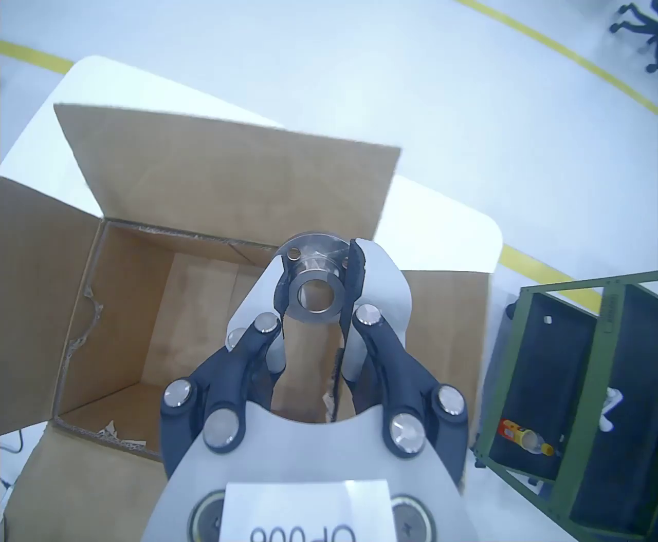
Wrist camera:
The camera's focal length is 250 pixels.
Who's farther from the camera here, the point at (x=317, y=386) or the shiny steel flange at (x=309, y=246)?
1. the point at (x=317, y=386)
2. the shiny steel flange at (x=309, y=246)

1. the point at (x=317, y=386)

Distance from camera: which is greater, the point at (x=446, y=103) or the point at (x=117, y=485)?
1. the point at (x=117, y=485)
2. the point at (x=446, y=103)

2. the point at (x=446, y=103)

Would the point at (x=177, y=417) be more than 0.04 m from the camera in this shot?
1. Yes
2. No

1. Yes

Given the point at (x=491, y=495) and the point at (x=245, y=20), return the one closer to the camera.
1. the point at (x=491, y=495)
2. the point at (x=245, y=20)

1. the point at (x=491, y=495)

What is the distance between the camera and the point at (x=363, y=91)?
1. 0.682 m
2. 1.205 m

2. 1.205 m

Report the point-to-point distance between the point at (x=177, y=417) and the shiny steel flange at (x=309, y=246).
1. 0.038 m
2. 0.057 m
3. 0.086 m

3. 0.086 m

